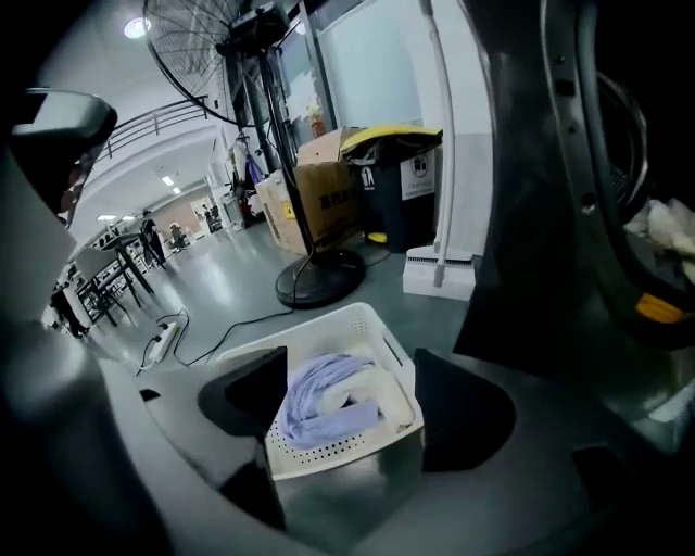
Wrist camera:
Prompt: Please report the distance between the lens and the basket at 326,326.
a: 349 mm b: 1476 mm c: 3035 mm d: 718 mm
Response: a

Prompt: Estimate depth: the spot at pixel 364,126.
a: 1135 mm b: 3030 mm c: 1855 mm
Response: a

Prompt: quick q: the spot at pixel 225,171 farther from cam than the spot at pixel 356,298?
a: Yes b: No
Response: a

